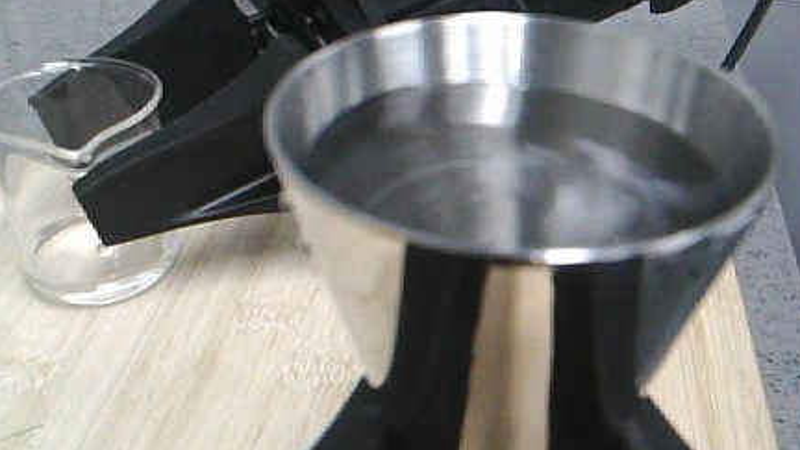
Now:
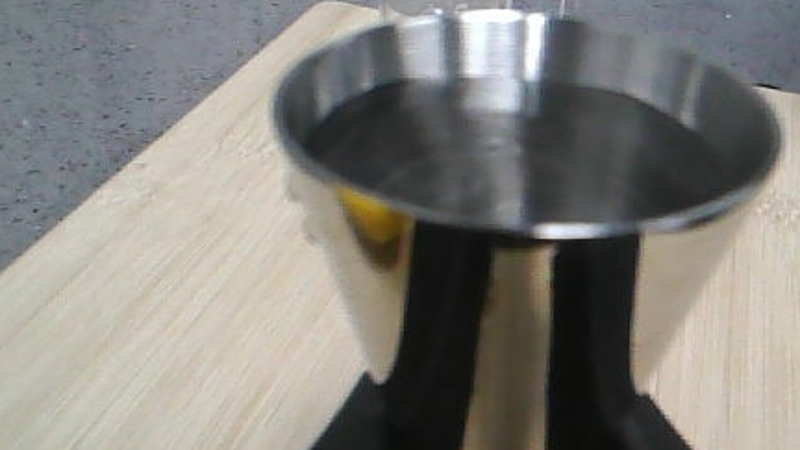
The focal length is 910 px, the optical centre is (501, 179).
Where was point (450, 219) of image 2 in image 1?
moved
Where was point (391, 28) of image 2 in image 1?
moved
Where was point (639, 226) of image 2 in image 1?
moved
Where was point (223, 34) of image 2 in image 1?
out of view
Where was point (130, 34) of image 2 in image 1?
out of view
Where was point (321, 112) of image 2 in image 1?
moved
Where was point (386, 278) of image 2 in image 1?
moved
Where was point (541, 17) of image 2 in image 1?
moved
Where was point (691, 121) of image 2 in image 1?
moved
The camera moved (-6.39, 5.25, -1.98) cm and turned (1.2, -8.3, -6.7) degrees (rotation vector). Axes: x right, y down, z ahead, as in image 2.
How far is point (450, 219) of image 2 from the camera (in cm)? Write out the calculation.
In image 1: it moved, so can't triangulate
Depth by eye ~ 6.8 cm
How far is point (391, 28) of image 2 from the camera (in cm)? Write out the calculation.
In image 1: it moved, so can't triangulate
Depth by eye ~ 10.5 cm
